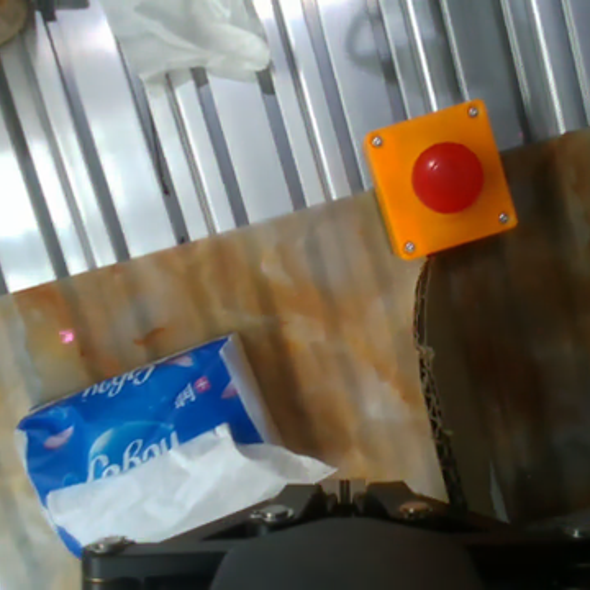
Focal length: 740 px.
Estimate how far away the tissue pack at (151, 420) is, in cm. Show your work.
Physical size ≈ 14.5 cm
Edges: (26, 463), (256, 386)
Size in pixels = √((256 - 26)² + (463 - 386)²) = 243 px
Depth = focal length · physical size / size in pixels = 740 · 14.5 / 243 = 44.2 cm
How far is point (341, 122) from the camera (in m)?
0.483
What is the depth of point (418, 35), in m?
0.481
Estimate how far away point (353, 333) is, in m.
0.497
